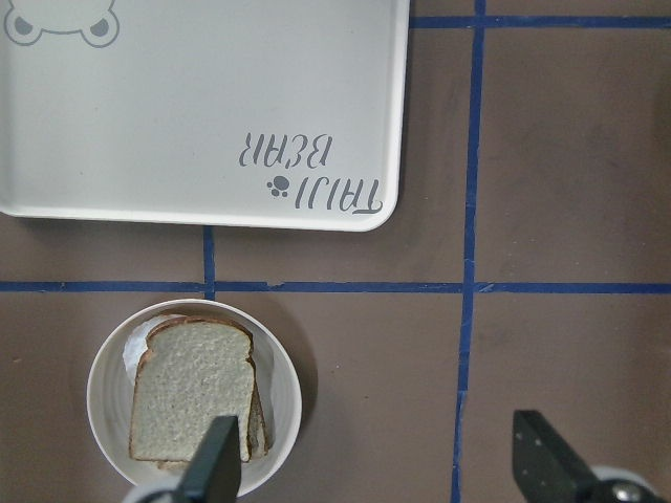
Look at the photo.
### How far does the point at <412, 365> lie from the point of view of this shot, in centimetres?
I'd say 46.9 centimetres.

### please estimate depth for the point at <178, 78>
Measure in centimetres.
It's about 43.7 centimetres away.

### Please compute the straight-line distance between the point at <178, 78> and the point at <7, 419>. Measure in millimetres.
About 375 millimetres apart.

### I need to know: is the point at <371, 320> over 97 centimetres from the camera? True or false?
false

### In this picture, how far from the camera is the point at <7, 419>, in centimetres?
It's 48.1 centimetres away.

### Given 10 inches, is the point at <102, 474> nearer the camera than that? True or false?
false

